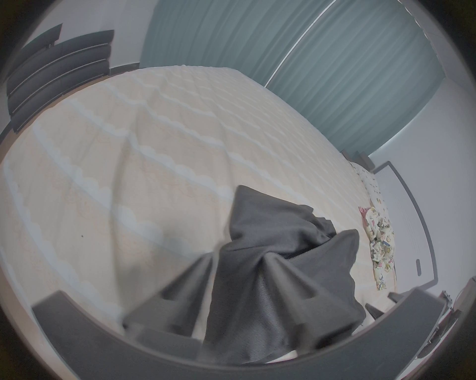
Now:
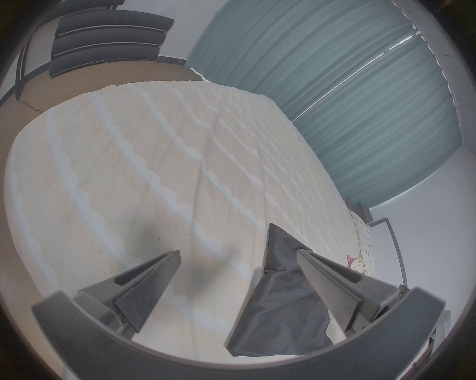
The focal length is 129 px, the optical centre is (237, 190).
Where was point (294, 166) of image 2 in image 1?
[270, 122]
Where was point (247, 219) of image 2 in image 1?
[202, 188]
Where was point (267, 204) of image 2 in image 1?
[233, 164]
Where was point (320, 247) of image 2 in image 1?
[325, 204]
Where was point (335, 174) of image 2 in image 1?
[325, 129]
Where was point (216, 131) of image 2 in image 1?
[154, 105]
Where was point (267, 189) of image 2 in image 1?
[232, 148]
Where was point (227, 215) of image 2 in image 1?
[168, 189]
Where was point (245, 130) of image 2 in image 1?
[196, 96]
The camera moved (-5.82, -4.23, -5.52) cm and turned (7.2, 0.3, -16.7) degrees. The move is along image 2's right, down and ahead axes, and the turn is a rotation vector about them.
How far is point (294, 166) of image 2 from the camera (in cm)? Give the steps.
In image 1: (270, 122)
Lens distortion: too large to triangulate
Depth: about 45.9 cm
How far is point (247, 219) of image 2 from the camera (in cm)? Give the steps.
In image 1: (202, 188)
Lens distortion: small
With the camera's turn undone = (202, 188) rotated by (-7.2, -0.3, 16.7) degrees = (201, 194)
Parallax in x = 201 - 247 = -46 px
Pixels from centre = 201 - 237 = -36 px
Depth = (focal length * move right - pixels from centre * move ahead) / parallax = (129 * (-5.82) - (-36) * (-5.52)) / (-46) = (-750.78 - 198.72) / (-46) = -949.5 / (-46) = 20.6 cm
